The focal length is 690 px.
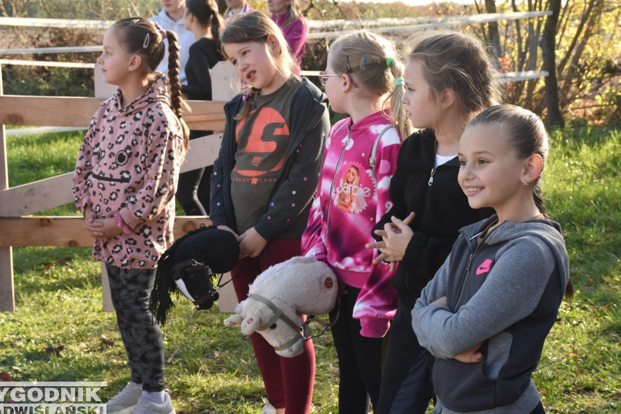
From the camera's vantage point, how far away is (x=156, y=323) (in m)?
3.28

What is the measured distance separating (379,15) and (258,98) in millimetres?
11995

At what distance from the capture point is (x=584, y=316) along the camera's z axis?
4.33 meters

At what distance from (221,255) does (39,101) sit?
7.07 ft

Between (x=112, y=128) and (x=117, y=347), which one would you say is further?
(x=117, y=347)

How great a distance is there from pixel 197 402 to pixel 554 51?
8160 millimetres

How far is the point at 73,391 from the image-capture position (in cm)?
372

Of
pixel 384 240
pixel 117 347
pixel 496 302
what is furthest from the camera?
pixel 117 347

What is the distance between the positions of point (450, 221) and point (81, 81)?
11.2 meters

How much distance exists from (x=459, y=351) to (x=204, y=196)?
4.21 m

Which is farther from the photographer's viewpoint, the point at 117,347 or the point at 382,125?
the point at 117,347

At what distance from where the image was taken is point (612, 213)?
5.78 meters

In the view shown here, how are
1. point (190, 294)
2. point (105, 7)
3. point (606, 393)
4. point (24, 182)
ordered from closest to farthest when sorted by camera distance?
point (190, 294), point (606, 393), point (24, 182), point (105, 7)

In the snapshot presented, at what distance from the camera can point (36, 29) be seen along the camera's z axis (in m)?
14.9

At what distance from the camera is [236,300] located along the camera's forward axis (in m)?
4.70

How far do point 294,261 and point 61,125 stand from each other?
240 centimetres

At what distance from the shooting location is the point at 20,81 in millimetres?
12890

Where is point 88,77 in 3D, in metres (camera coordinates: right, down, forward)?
(-3.92, -2.29, 12.16)

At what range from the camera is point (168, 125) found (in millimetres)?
3230

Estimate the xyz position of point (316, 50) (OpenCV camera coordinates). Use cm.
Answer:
(9, -245, 1078)

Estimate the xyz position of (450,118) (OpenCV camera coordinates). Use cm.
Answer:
(46, -29, 227)

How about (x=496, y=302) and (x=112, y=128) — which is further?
(x=112, y=128)

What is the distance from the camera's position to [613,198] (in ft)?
19.9
